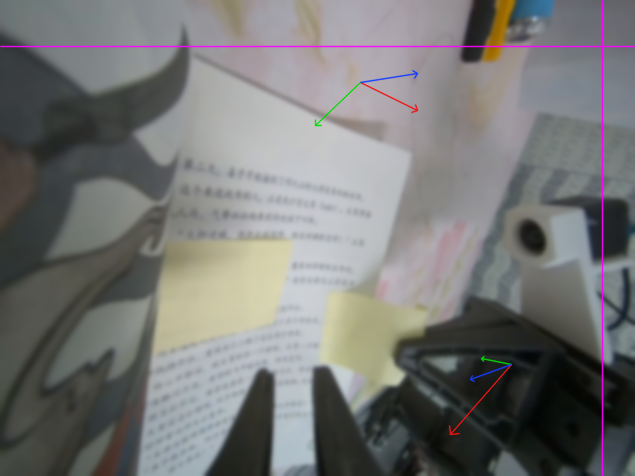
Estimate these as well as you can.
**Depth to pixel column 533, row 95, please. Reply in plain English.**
The camera depth at pixel column 533, row 95 is 392mm.

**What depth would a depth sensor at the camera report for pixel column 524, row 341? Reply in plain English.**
Looking through the camera, pixel column 524, row 341 is about 172mm away.

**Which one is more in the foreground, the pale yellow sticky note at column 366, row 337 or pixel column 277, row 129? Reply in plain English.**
Depth-wise, of the pale yellow sticky note at column 366, row 337 and pixel column 277, row 129, the nearer is pixel column 277, row 129.

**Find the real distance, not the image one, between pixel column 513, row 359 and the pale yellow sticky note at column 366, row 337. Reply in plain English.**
The distance from pixel column 513, row 359 to the pale yellow sticky note at column 366, row 337 is 87mm.

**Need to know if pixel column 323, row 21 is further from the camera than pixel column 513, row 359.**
No

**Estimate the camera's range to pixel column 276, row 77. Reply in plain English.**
The range from the camera to pixel column 276, row 77 is 113mm.

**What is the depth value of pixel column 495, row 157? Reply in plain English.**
Pixel column 495, row 157 is at a depth of 412mm.

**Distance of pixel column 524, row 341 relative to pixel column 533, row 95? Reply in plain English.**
Pixel column 533, row 95 and pixel column 524, row 341 sit about 371mm from each other.

